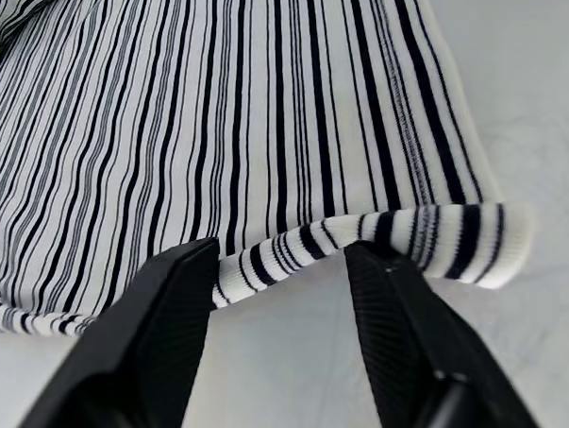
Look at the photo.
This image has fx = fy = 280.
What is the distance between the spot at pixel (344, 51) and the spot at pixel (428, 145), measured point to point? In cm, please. I get 6.8 cm.
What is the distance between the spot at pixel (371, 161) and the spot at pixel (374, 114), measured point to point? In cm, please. I get 2.2 cm.
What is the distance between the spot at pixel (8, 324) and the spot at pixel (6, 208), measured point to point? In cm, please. I get 7.8 cm.
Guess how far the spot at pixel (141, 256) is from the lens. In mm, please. Roughly 138 mm.
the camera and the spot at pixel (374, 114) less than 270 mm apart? Yes.
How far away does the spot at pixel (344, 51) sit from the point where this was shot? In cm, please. It's about 14.0 cm away.
